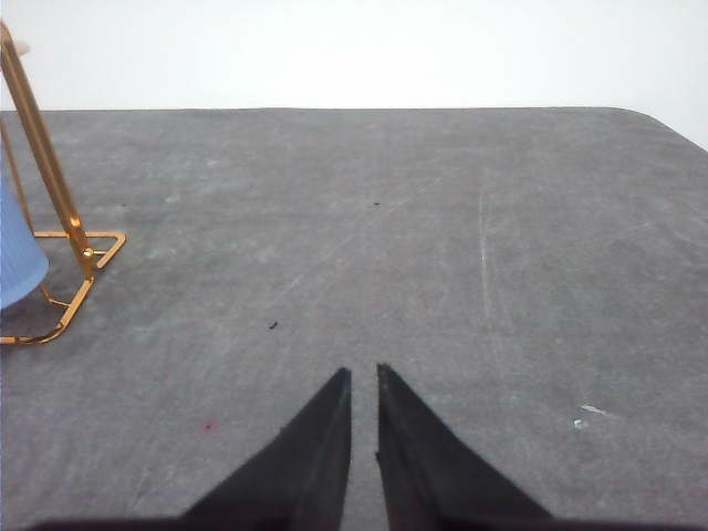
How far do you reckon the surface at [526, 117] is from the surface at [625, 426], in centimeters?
49 cm
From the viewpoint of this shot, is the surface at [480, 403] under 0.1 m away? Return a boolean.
false
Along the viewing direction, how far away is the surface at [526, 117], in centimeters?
65 cm
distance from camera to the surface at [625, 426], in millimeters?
248 mm
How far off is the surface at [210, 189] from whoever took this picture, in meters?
0.47 m
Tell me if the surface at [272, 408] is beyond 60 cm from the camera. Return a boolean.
false
